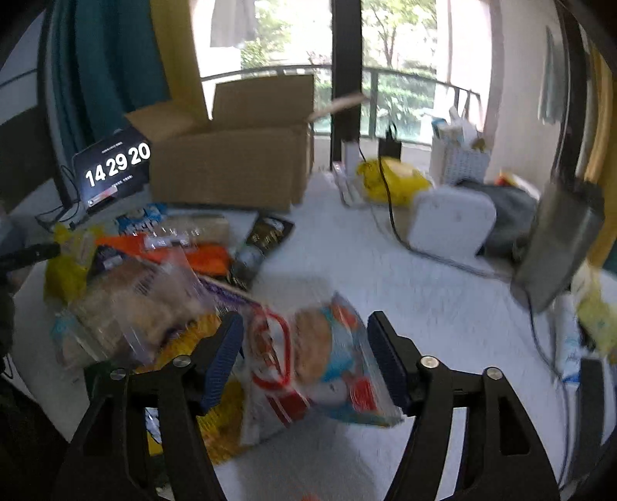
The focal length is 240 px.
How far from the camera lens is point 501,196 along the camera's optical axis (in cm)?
29.3

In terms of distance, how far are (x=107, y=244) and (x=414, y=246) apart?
14.19 inches

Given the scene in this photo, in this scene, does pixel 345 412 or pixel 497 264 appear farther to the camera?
pixel 497 264

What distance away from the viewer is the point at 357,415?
0.330 feet

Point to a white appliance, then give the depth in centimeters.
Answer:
(451, 219), 22.8 centimeters

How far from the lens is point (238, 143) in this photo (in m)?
0.32

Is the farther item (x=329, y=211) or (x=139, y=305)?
(x=329, y=211)

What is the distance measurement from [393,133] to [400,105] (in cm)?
175.2

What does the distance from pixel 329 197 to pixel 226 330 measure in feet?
1.15

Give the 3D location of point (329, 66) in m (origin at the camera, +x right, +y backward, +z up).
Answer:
(0.201, -1.470, 1.496)

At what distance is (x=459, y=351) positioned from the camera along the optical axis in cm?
17.4

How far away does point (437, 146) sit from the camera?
365mm

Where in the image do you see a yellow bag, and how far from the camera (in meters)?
[390, 180], 0.318 meters

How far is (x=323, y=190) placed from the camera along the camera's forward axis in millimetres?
434

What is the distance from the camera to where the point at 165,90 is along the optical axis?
409 millimetres

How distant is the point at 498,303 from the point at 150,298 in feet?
1.20

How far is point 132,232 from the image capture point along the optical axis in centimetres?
29.8

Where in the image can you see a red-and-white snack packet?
(319, 365)

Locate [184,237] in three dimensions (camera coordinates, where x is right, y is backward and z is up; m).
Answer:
(-0.127, -0.229, 0.015)

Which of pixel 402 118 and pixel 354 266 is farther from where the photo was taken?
pixel 402 118
